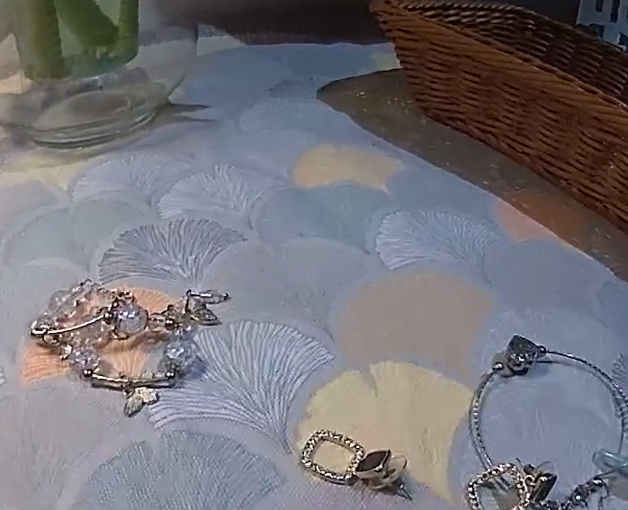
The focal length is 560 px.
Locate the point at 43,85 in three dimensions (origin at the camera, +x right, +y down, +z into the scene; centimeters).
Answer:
(-14.4, -10.3, 27.4)

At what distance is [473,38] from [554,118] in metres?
0.06

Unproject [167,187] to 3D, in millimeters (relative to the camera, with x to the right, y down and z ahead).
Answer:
(-65, -32, 246)

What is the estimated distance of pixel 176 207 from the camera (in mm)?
233

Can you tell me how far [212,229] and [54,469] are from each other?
11.6 cm

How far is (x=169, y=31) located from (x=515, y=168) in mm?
223

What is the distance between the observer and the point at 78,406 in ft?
0.48

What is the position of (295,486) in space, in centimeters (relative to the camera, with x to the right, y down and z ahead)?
(-0.4, 5.8, 13.2)

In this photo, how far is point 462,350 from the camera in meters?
0.18

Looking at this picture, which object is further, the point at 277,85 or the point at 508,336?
the point at 277,85

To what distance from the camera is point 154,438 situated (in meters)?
0.14

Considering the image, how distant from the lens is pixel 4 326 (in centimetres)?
17.0

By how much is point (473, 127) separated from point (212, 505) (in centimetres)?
25.7

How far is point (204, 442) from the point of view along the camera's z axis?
0.14 m

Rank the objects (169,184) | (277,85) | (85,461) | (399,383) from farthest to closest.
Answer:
(277,85) > (169,184) > (399,383) > (85,461)

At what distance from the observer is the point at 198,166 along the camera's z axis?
262 mm

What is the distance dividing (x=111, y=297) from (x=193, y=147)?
0.386 ft

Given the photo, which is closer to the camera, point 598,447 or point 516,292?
point 598,447

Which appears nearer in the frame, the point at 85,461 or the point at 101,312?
the point at 85,461

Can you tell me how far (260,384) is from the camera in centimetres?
15.8

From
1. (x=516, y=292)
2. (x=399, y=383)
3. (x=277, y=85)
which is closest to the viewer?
(x=399, y=383)

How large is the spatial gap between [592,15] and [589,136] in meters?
0.31

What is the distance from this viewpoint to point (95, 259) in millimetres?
201
